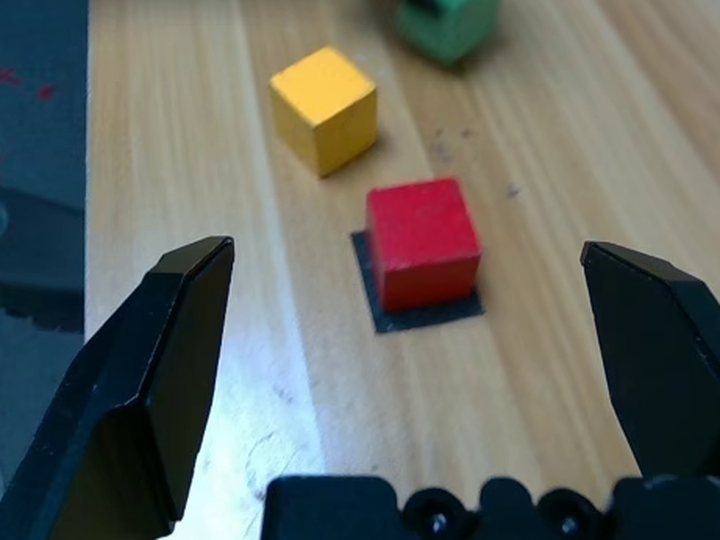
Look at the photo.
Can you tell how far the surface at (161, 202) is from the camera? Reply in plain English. 0.297 m, roughly.
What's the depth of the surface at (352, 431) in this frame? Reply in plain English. It's 0.244 m away.
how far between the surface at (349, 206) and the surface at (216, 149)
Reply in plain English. Roughly 0.078 m in a straight line.
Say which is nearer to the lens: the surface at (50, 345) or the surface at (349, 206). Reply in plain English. the surface at (349, 206)
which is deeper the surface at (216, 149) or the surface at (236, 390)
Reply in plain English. The surface at (216, 149).
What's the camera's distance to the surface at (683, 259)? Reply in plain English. Looks like 0.280 m.
